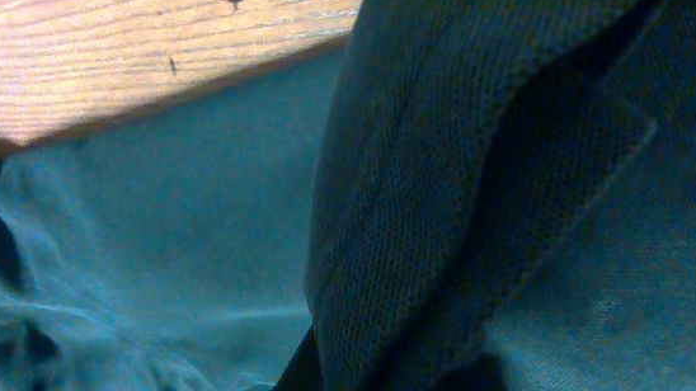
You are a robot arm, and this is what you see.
What depth does the camera see the point at column 346, row 324 at in centimeters? Tell me briefly.
=> Looking through the camera, the point at column 346, row 324 is about 7.0 cm away.
What depth does the camera see the point at column 38, row 12 at in centimeters? Tell me briefly.
=> Looking through the camera, the point at column 38, row 12 is about 17.1 cm away.
What depth does the camera see the point at column 22, row 151 at in centimeters? Tell me briefly.
=> Looking through the camera, the point at column 22, row 151 is about 20.9 cm away.
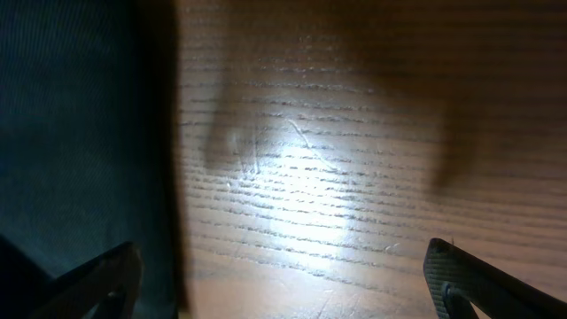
What depth does the camera see the point at column 166, row 101 at in centimeters? Tell me briefly.
=> Looking through the camera, the point at column 166, row 101 is about 11.2 cm away.
What depth does the camera see the point at column 114, row 138 at in centimeters? Tell me briefly.
=> Looking through the camera, the point at column 114, row 138 is about 11.5 cm away.
What depth does the camera see the point at column 469, row 35 at in centimeters? Tell me briefly.
=> Looking through the camera, the point at column 469, row 35 is about 8.3 cm away.
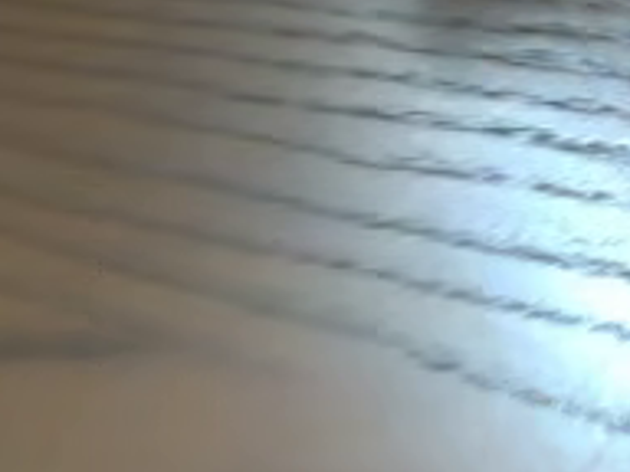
What depth does the camera see the point at column 251, row 214 at in centimeters? Tell me briefly.
=> Looking through the camera, the point at column 251, row 214 is about 15.1 cm away.
What depth does the camera see the point at column 162, row 77 at in centimeters? Tell me briefly.
=> Looking through the camera, the point at column 162, row 77 is about 14.6 cm away.
What depth does the camera see the point at column 83, row 313 at in centimeters? Tell me briefly.
=> Looking through the camera, the point at column 83, row 313 is about 17.5 cm away.
